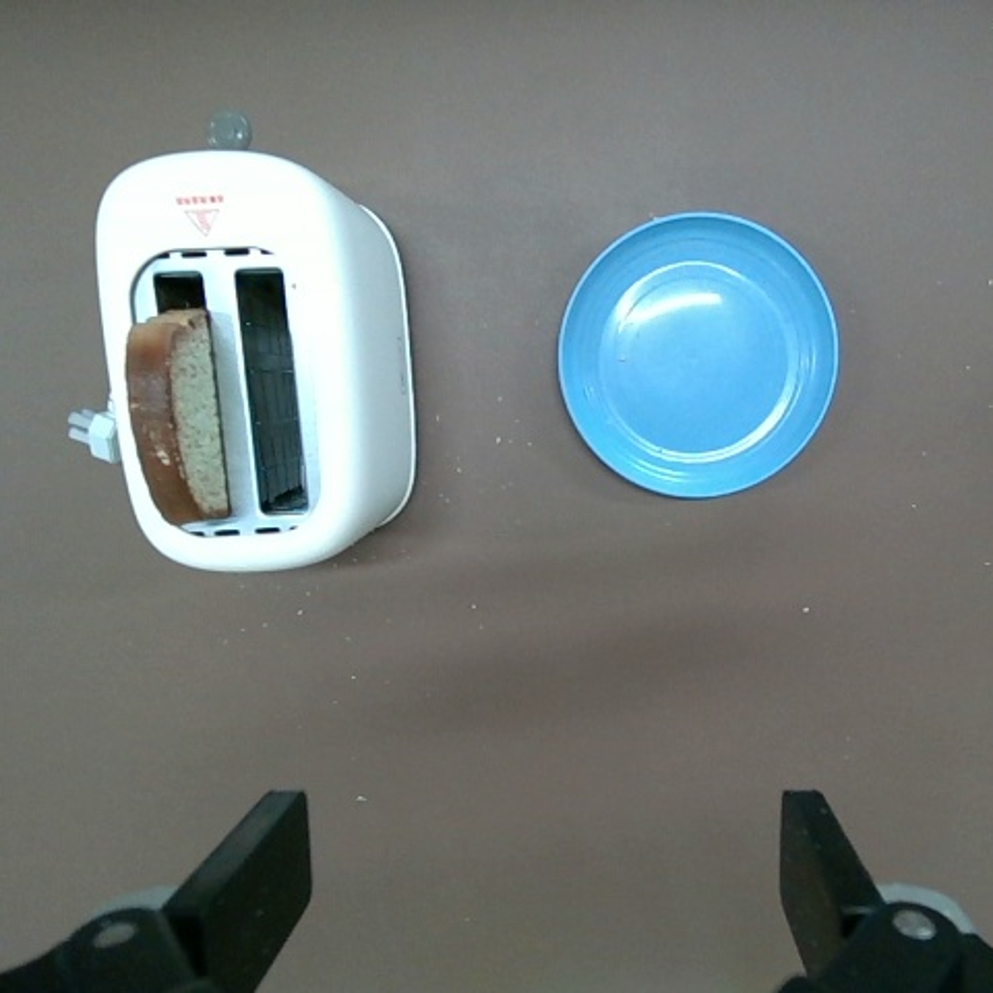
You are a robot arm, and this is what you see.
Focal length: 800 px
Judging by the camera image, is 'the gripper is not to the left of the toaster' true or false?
true
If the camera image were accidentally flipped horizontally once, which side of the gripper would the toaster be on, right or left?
right
